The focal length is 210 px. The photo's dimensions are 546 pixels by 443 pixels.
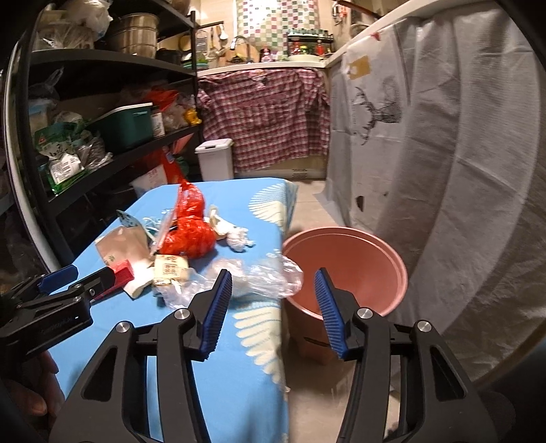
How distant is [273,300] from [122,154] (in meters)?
0.672

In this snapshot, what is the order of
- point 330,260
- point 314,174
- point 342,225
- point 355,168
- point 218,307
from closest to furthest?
point 218,307
point 330,260
point 355,168
point 342,225
point 314,174

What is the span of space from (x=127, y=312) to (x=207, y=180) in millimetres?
1056

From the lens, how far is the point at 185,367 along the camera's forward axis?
5.0cm

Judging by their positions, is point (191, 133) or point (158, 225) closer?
point (158, 225)

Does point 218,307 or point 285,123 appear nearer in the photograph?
point 218,307

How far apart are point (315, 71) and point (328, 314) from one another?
136.3 centimetres

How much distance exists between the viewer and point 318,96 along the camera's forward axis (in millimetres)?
1081

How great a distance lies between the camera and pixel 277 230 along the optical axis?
0.402 meters

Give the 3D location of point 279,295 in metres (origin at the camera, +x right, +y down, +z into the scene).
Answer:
(0.009, 0.094, 0.263)

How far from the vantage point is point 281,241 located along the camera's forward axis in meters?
0.380

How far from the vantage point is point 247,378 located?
173mm

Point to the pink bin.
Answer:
[386,252]

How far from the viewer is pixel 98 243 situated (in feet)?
0.860

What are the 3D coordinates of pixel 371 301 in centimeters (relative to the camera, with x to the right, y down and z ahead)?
(23.2, 18.3, 42.9)

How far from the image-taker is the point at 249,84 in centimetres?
107.9

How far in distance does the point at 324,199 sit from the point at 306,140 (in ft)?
1.291

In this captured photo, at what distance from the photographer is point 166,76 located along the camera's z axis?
82.9 centimetres
